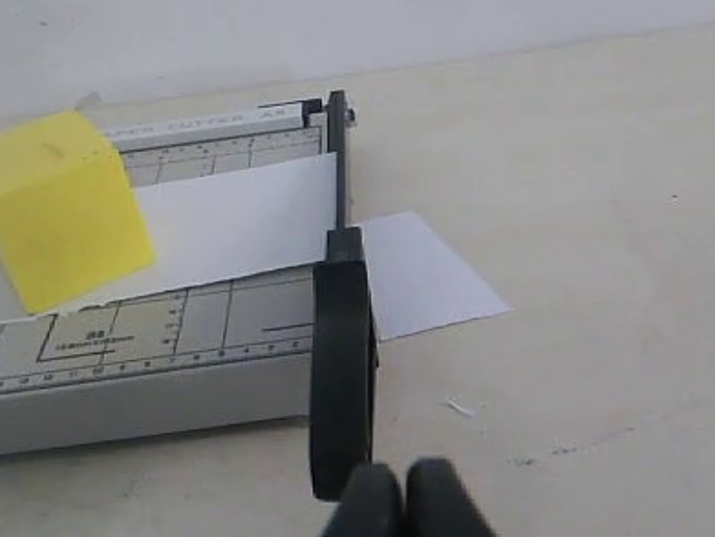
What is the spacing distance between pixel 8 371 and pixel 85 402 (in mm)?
37

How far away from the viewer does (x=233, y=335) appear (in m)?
0.378

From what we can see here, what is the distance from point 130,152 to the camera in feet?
1.755

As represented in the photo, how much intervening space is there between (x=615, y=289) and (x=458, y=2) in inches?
11.90

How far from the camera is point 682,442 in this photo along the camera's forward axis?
1.125 ft

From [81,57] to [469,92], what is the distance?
0.283m

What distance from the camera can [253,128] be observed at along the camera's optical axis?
52.9cm

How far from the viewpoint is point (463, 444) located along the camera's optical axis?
1.180ft

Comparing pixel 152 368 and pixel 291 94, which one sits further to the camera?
pixel 291 94

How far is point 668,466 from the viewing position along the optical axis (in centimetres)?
33.5

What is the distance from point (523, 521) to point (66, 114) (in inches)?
11.06

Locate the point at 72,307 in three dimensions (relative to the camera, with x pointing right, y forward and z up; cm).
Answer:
(-12.7, 41.2, -1.8)

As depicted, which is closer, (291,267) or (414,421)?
(414,421)

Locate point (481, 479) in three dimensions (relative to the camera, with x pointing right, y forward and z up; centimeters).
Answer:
(4.8, 34.4, -8.1)

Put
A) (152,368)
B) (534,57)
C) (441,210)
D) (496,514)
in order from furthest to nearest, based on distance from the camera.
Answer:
(534,57)
(441,210)
(152,368)
(496,514)

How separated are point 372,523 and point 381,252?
384mm

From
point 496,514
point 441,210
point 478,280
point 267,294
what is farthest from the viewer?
point 441,210

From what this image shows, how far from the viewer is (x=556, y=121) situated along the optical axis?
22.46 inches

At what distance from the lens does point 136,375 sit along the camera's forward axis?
368mm

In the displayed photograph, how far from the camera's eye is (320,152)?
50.3cm

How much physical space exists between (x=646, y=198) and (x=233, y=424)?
25.5cm

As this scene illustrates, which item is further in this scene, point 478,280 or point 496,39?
point 496,39

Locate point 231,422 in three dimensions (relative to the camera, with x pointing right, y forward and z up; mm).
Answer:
(-53, 380, -65)
